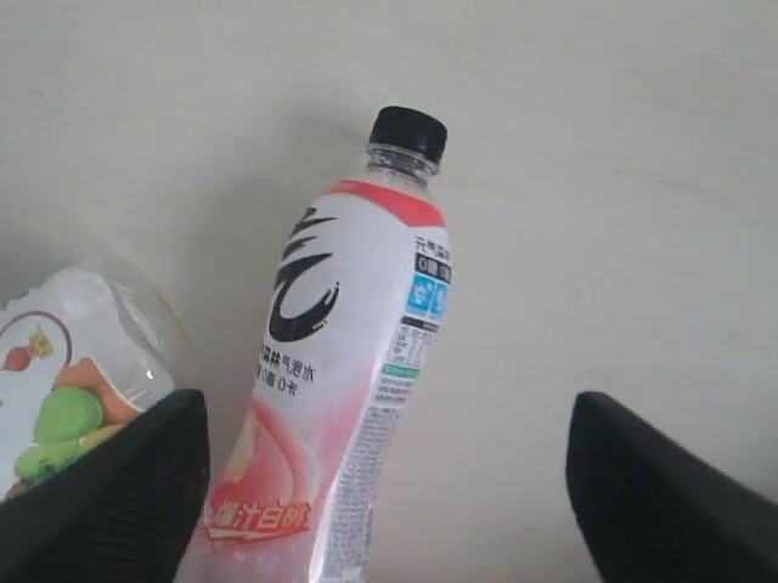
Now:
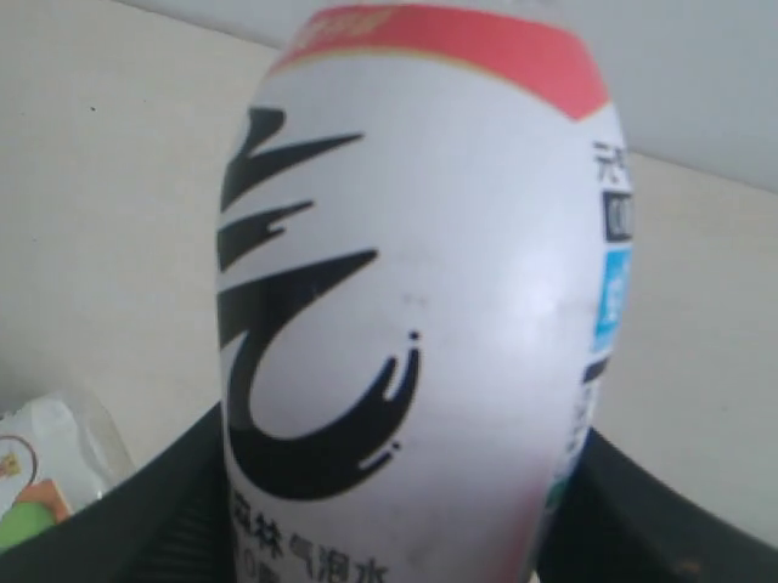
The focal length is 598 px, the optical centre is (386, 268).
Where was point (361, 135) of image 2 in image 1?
moved
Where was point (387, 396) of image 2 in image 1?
moved
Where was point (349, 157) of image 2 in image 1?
moved
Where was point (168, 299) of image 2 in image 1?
[200, 155]
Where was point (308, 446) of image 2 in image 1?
moved
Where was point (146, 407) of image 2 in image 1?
[194, 278]
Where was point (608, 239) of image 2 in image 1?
moved
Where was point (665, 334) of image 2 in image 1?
out of view
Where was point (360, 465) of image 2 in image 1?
moved
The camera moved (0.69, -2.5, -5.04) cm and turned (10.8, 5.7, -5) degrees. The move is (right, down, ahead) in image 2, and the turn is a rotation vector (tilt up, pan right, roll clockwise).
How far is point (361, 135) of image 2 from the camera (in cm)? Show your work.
In image 1: it moved, so can't triangulate
Depth by eye ≈ 6.6 cm
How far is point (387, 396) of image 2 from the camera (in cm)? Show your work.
In image 1: it moved, so can't triangulate
Depth by eye ≈ 6.5 cm
